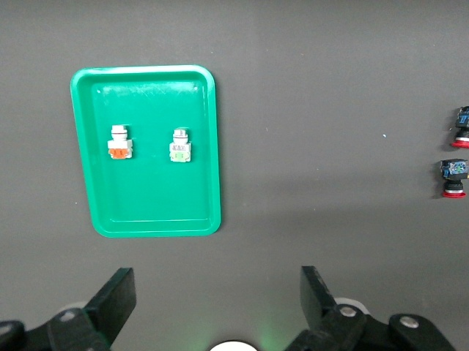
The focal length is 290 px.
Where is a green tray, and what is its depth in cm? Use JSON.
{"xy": [142, 195], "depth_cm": 59.0}
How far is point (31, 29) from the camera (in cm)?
51.5
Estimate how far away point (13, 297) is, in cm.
65.2
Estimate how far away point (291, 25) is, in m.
0.51
